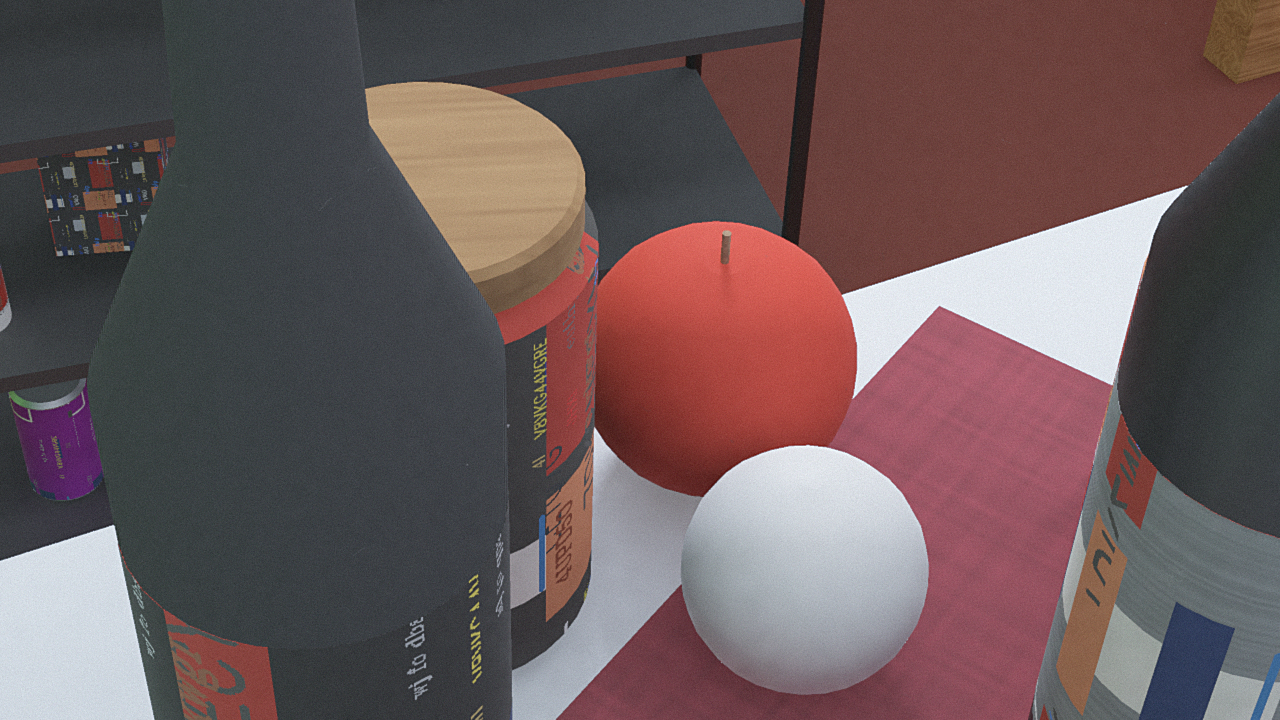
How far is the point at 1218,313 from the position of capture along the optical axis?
390mm

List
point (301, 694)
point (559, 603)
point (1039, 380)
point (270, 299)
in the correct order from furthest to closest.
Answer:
point (1039, 380) > point (559, 603) > point (301, 694) > point (270, 299)

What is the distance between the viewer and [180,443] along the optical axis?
35.3cm

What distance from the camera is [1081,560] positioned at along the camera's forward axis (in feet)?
1.517

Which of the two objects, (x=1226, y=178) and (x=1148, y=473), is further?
(x=1148, y=473)

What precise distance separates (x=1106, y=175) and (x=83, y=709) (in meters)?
1.870

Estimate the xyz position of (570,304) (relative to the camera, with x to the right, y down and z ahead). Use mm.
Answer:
(-16, -13, 488)

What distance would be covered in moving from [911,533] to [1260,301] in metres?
0.168

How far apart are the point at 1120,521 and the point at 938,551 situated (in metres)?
0.167

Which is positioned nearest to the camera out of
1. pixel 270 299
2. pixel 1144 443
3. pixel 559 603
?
pixel 270 299

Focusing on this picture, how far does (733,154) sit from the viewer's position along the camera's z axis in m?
1.892

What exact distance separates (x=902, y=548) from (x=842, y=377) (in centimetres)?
6.9

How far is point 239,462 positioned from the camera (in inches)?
13.83

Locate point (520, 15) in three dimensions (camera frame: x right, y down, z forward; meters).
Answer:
(-0.095, -0.273, 1.649)

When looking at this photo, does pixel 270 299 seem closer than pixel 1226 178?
Yes

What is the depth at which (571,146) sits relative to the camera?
1.643 feet

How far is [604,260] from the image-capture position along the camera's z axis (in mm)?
1778

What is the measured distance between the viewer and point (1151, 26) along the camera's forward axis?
8.183 feet

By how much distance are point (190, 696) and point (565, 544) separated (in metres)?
0.160

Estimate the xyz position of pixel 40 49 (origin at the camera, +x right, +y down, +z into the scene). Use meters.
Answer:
(-0.459, -0.238, 1.595)

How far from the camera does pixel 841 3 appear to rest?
8.233 feet

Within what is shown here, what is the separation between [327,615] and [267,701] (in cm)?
2.8
